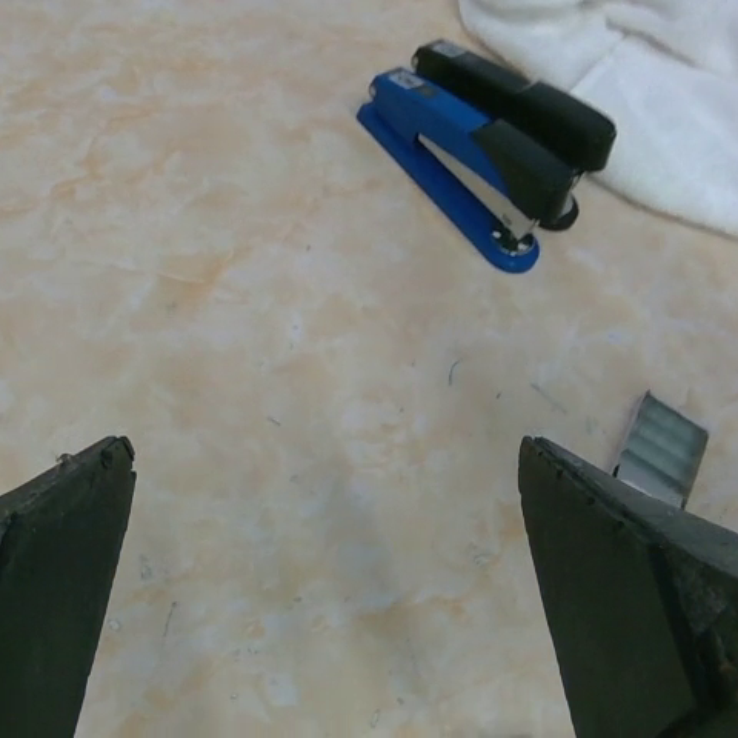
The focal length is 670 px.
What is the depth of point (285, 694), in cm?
27.5
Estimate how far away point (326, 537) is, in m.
0.308
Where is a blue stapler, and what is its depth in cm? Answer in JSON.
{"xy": [497, 142], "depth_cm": 36.9}
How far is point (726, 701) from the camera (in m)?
0.073
